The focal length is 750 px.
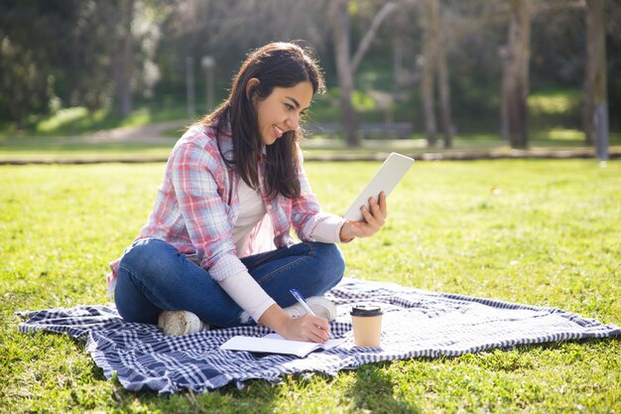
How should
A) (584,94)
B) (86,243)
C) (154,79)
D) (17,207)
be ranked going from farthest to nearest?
(154,79) > (584,94) > (17,207) > (86,243)

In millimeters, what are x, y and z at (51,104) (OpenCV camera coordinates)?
(-12244, -4823, 35438)

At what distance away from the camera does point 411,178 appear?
12094 millimetres

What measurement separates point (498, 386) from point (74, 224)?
5.33 m

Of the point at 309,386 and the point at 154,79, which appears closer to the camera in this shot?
the point at 309,386

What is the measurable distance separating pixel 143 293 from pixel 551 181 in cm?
882

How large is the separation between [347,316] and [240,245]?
0.68 metres

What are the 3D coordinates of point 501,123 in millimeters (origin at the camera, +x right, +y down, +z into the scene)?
(7896, -3446, 31047)

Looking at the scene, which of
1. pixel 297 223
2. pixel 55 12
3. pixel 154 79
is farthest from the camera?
pixel 154 79

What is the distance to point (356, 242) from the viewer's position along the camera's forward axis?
6660 mm

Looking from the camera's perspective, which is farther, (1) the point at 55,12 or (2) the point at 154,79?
(2) the point at 154,79

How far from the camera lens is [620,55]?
105 feet

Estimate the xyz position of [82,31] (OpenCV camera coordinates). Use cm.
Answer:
(-999, -770, 3294)

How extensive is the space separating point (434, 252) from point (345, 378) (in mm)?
3120

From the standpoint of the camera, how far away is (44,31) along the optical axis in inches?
1236

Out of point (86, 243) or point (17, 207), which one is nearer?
point (86, 243)

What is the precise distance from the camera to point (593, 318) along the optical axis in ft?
13.0

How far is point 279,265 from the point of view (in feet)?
12.4

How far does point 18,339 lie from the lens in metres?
3.57

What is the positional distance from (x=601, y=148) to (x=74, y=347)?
13.0m

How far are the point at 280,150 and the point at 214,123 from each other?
1.22 ft

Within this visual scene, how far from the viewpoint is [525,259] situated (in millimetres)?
5629

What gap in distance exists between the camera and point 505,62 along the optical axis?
26703 millimetres
